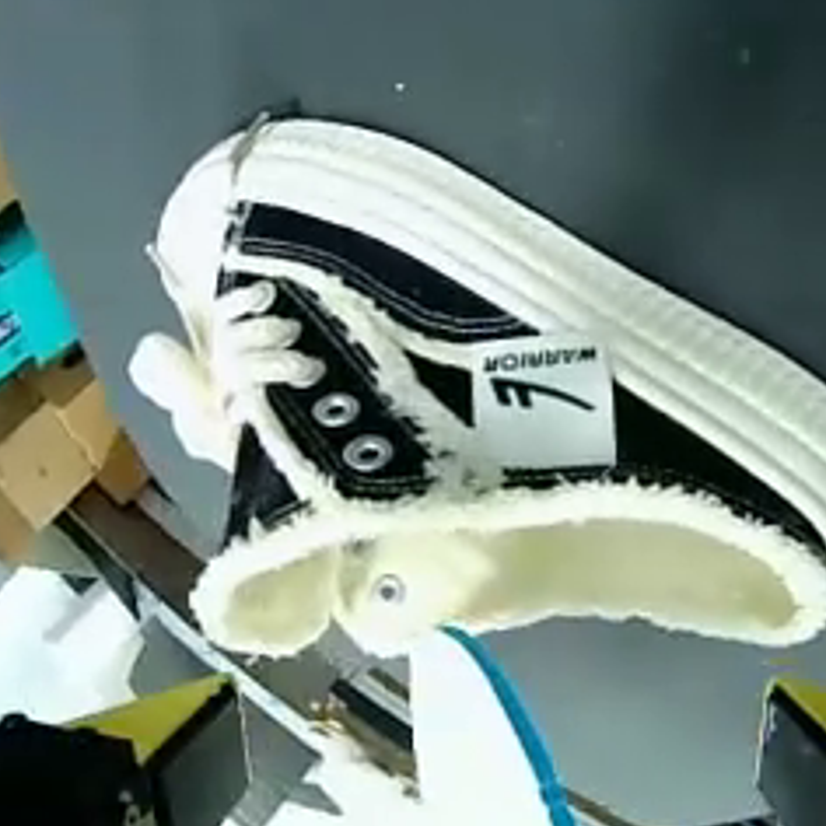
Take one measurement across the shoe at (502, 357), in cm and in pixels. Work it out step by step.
Actual size ~ 13.0 cm
Edge pixels: (502, 194), (502, 628)
Apparent size = 628 - 194 = 434 px
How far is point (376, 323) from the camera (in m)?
0.193
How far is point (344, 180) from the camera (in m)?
0.207
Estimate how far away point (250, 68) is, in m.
0.231
